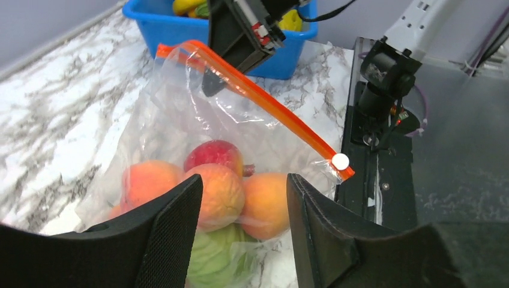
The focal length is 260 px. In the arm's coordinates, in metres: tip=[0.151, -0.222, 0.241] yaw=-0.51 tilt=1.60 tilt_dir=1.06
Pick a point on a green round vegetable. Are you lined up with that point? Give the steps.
Green round vegetable: pixel (221, 262)
Spot straight below the gripper: (241, 284)
Offset right in the image ≈ -0.018 m
Offset up in the image ≈ -0.010 m (measured in the arm's xy plane; from this camera angle, the point appears above the landing spot)
Image right, in the arm's axes = (cos(yaw), sin(yaw)) = (cos(-0.51), sin(-0.51)) = (0.873, -0.488)
Image up, in the arm's axes = (-sin(yaw), cos(yaw)) = (0.488, 0.873)
Move = offset right · image right + offset up · image up = -0.018 · (0.873, -0.488) + (-0.010) · (0.488, 0.873) = (-0.021, 0.000) m
Target = tip + move = (0.151, -0.222) + (-0.021, 0.000) = (0.130, -0.222) m
Distance to move = √((-0.021)² + 0.000²) = 0.021 m
Lined up (within 0.02 m)? 0.021 ≥ 0.02, so no
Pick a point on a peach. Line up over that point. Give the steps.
Peach: pixel (225, 214)
Spot straight below the gripper: (241, 284)
Offset right in the image ≈ -0.015 m
Offset up in the image ≈ 0.016 m
Image right, in the arm's axes = (cos(yaw), sin(yaw)) = (cos(-0.51), sin(-0.51)) = (0.873, -0.488)
Image up, in the arm's axes = (-sin(yaw), cos(yaw)) = (0.488, 0.873)
Move = offset right · image right + offset up · image up = -0.015 · (0.873, -0.488) + 0.016 · (0.488, 0.873) = (-0.005, 0.021) m
Target = tip + move = (0.151, -0.222) + (-0.005, 0.021) = (0.146, -0.201) m
Distance to move = √((-0.005)² + 0.021²) = 0.022 m
Lined up before moving (within 0.02 m)? 0.022 ≥ 0.02, so no
